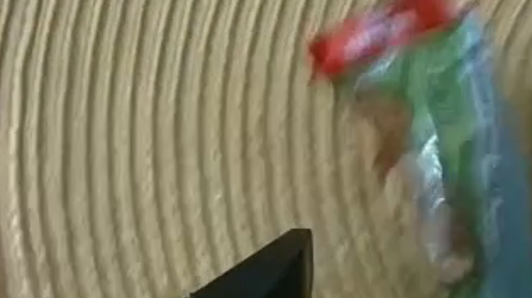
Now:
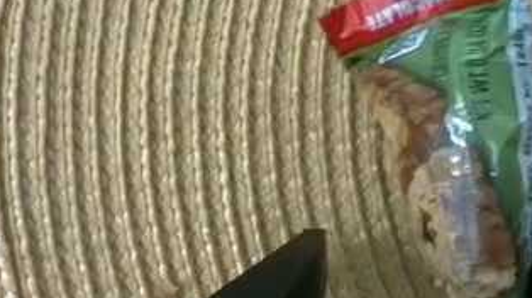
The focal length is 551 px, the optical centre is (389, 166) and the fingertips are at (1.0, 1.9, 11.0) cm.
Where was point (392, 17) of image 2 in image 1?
[368, 40]
